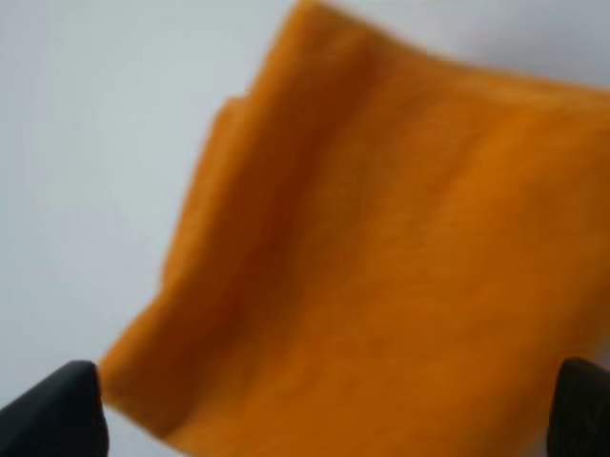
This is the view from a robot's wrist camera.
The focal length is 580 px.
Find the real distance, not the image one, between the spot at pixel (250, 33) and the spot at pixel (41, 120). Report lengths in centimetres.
~19.4 cm
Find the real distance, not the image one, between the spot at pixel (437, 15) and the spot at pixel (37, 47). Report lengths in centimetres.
~30.0 cm
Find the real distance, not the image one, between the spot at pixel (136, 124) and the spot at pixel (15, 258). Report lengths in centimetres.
~16.2 cm
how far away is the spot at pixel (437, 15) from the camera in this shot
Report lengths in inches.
~9.2 in
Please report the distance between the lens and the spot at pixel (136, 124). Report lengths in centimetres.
~34.5 cm
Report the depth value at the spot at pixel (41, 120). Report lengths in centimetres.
~40.7 cm
